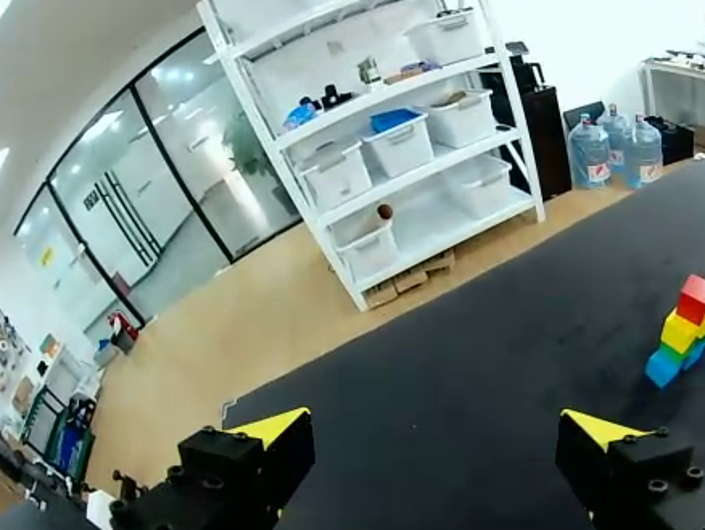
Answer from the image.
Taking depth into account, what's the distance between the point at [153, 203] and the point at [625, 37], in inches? 158.7
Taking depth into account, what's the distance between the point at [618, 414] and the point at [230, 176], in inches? 120.0
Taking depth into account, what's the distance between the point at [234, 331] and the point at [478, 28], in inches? 86.5
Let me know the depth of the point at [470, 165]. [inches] 65.8
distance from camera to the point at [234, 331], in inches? 85.3
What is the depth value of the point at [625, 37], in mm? 1399
